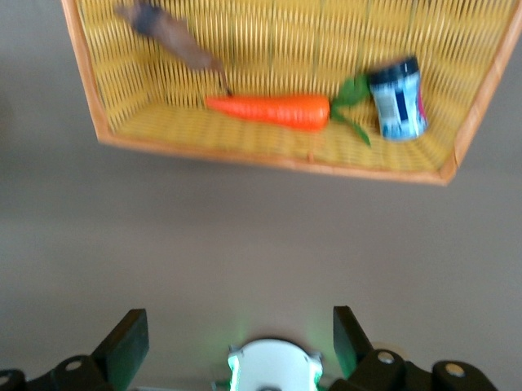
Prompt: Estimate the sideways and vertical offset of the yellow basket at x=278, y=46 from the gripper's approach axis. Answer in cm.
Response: Right by 3.0cm / up by 20.1cm

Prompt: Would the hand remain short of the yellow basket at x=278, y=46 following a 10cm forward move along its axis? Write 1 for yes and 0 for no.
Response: 1

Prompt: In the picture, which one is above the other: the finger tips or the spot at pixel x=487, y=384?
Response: The finger tips

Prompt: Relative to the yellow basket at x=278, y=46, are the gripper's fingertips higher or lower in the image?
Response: Lower

